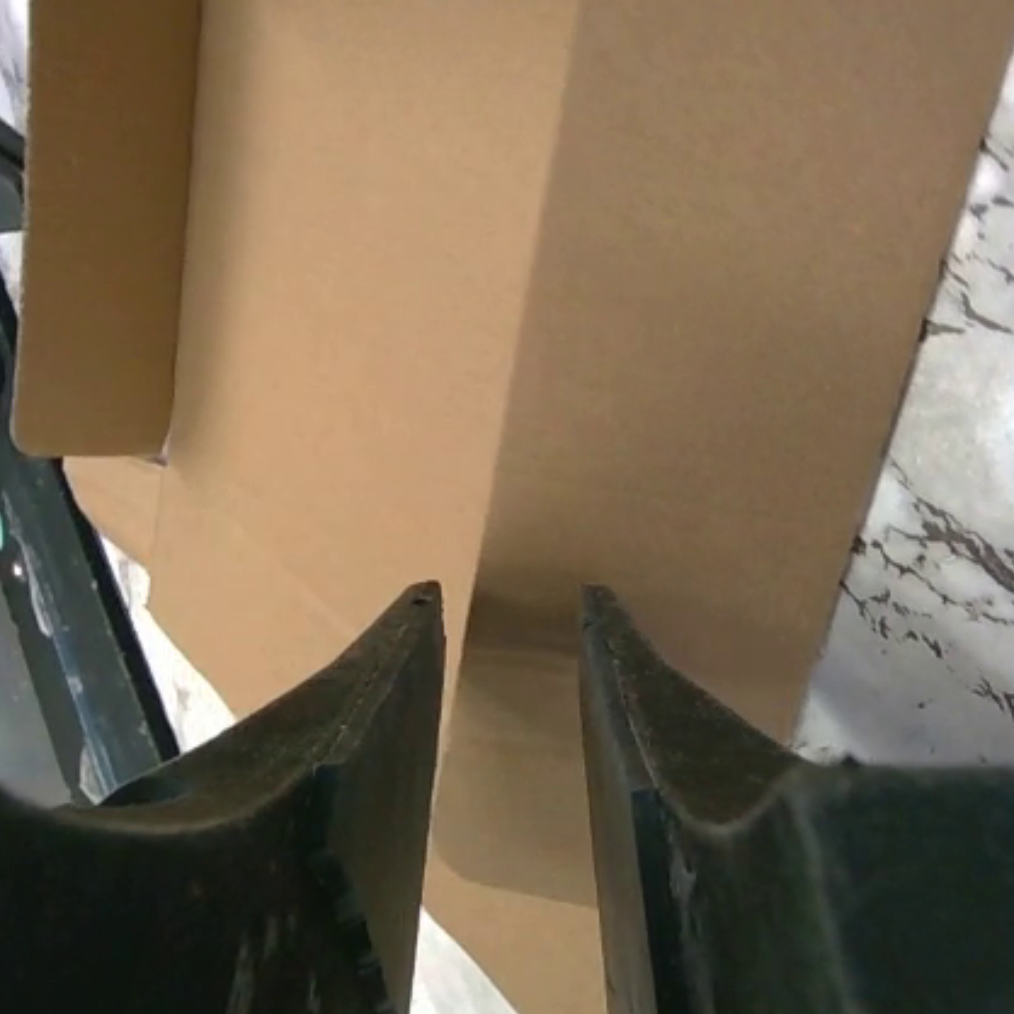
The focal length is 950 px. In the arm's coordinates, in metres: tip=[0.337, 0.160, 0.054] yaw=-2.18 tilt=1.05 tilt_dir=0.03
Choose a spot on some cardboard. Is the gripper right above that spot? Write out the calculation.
Cardboard: at (573, 185)
Where the gripper would land: (620, 581)
Offset right in the image ≈ -0.015 m
Offset up in the image ≈ 0.071 m
Image right, in the arm's axes = (cos(yaw), sin(yaw)) = (cos(-2.18), sin(-2.18)) = (-0.572, -0.820)
Image up, in the arm's axes = (-sin(yaw), cos(yaw)) = (0.820, -0.572)
Move = offset right × image right + offset up × image up = -0.015 × (-0.572, -0.820) + 0.071 × (0.820, -0.572) = (0.067, -0.028) m
New position = tip + move = (0.337, 0.160) + (0.067, -0.028) = (0.404, 0.132) m
Length of the move = √(0.067² + (-0.028)²) = 0.073 m
Lined up (within 0.02 m)? 0.073 ≥ 0.02, so no
